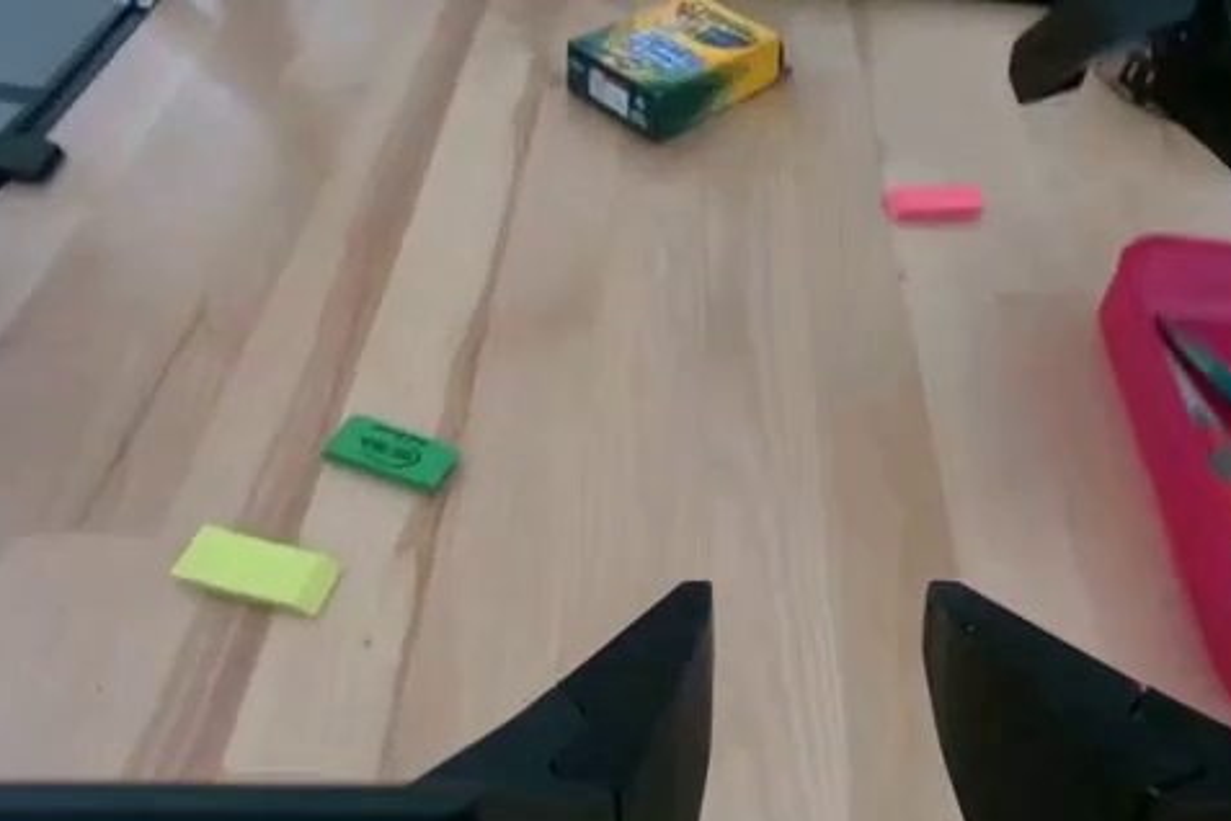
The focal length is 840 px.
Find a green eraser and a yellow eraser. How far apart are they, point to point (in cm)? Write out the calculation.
Green eraser: at (375, 447), depth ≈ 30.7 cm
Yellow eraser: at (282, 577), depth ≈ 27.2 cm
Offset across the image ≈ 4.6 cm
Depth offset = 30.7 - 27.2 = 3.5 cm
Distance = √(offset across the image² + depth offset²) = √(4.6² + 3.5²) = 5.8 cm
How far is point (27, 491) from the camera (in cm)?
28.9
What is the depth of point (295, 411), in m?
0.32
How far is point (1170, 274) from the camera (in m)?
0.38
